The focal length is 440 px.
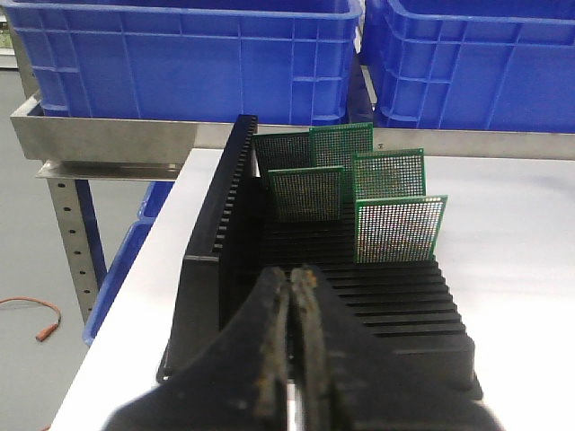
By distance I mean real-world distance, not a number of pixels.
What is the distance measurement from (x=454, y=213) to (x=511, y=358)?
19.4 centimetres

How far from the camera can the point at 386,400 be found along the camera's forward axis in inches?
2.39

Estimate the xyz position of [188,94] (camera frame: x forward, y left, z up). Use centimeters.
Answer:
(57.6, 13.0, 13.2)

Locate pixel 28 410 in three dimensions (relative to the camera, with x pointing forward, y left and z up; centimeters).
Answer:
(104.2, 61.2, -50.7)

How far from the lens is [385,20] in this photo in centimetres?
57.7

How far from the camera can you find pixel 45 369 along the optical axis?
1.14 meters

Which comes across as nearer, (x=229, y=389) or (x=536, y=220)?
(x=229, y=389)

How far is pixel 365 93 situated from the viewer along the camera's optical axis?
67.5cm

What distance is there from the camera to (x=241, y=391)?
0.208ft

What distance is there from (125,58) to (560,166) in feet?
1.89

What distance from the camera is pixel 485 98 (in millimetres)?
576

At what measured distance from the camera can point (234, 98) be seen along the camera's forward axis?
57.9cm

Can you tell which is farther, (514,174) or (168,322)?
(514,174)

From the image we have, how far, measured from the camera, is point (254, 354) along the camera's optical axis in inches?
2.99

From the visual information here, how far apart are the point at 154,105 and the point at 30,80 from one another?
309mm

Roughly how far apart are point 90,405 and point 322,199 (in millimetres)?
226

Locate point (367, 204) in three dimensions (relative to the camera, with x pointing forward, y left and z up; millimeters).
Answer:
(296, -53, -6)

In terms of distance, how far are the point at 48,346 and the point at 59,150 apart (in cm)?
82.6

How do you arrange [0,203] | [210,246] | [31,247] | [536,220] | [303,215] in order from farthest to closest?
[0,203] → [31,247] → [536,220] → [303,215] → [210,246]

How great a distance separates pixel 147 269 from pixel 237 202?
11.9cm

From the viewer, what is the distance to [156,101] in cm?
58.2

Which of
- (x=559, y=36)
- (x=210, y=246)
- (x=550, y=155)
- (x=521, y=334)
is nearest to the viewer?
(x=210, y=246)
